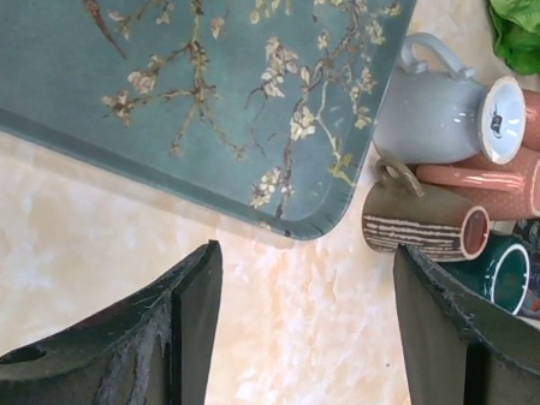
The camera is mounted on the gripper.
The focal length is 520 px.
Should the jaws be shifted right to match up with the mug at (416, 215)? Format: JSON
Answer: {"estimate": true}
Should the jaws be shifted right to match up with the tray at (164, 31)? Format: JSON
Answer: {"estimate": false}
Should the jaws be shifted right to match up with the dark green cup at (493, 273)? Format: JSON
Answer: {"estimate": true}
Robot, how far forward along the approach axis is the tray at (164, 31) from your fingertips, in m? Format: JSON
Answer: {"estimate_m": 0.171}
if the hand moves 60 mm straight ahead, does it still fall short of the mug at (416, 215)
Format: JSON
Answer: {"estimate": true}
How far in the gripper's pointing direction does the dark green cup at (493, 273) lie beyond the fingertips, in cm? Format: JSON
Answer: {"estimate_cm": 14.1}
